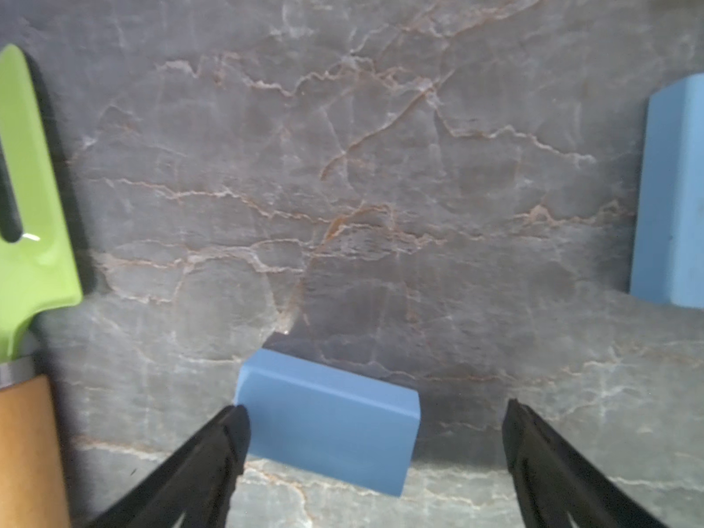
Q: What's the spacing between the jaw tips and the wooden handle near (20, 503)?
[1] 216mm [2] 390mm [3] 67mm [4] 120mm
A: [4] 120mm
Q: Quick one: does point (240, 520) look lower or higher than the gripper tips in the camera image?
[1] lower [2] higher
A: [1] lower
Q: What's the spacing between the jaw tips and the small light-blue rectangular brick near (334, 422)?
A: 13mm.
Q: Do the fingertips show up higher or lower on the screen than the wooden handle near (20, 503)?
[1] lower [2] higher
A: [2] higher
